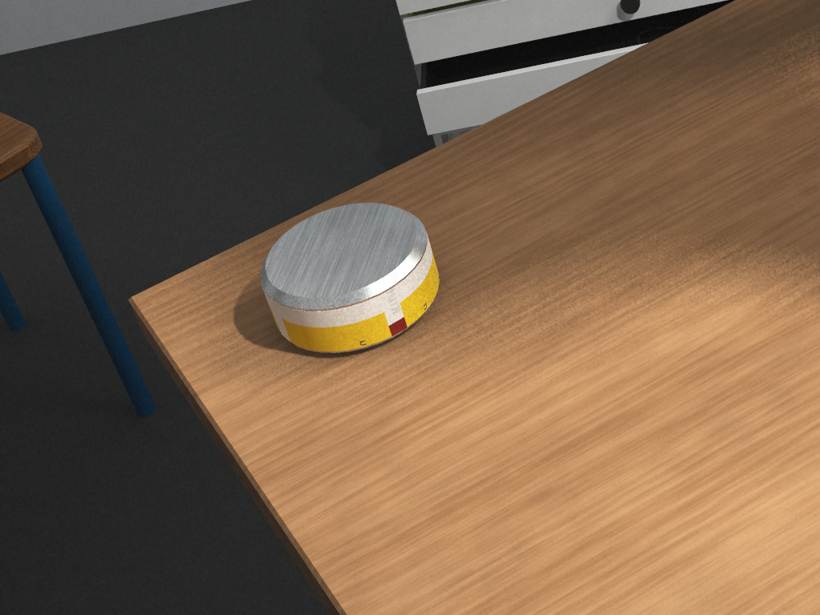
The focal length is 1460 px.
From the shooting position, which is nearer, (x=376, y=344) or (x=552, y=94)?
(x=376, y=344)

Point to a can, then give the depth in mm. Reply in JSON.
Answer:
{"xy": [350, 278], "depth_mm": 691}

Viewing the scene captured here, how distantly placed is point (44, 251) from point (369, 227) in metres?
1.880

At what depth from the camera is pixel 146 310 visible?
776mm

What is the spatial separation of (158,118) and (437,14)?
2.948 feet

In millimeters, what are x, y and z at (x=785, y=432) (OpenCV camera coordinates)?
(153, 51, 592)

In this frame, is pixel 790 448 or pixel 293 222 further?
pixel 293 222

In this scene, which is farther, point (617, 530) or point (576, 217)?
point (576, 217)

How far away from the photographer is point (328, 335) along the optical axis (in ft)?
2.274

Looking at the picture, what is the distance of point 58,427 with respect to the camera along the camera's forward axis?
2095 mm

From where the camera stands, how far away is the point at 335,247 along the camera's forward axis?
715mm

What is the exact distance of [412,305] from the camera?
2.290 feet

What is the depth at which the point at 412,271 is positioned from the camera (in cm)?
69.2

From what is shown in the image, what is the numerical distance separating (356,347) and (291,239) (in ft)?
0.235

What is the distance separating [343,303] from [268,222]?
68.19 inches

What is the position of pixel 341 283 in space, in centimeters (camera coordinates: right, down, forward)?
(-3.2, -1.2, 69.0)

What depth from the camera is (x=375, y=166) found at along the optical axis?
245.3 cm

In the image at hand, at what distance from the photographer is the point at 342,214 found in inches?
29.03
